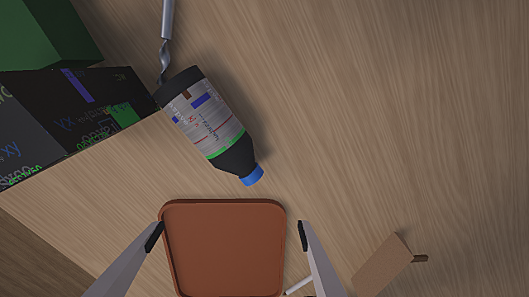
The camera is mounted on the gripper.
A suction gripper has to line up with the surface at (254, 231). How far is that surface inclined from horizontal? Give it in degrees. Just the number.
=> 0
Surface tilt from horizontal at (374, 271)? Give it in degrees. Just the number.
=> 90
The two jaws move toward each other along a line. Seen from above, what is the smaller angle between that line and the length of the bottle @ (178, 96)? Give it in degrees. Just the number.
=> 55
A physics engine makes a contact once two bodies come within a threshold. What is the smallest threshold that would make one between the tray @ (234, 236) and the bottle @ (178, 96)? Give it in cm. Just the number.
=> 4.7
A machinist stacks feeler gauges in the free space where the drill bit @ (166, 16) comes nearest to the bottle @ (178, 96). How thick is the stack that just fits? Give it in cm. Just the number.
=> 0.5
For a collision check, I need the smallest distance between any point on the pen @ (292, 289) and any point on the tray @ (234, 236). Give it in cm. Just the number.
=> 0.8
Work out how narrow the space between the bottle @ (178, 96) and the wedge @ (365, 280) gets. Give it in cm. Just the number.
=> 25.1
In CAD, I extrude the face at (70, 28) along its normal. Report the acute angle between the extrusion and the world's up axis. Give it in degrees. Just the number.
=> 90
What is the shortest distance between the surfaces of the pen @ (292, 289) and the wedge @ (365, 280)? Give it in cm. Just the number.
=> 6.3
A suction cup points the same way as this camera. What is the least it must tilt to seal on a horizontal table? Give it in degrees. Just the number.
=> 23
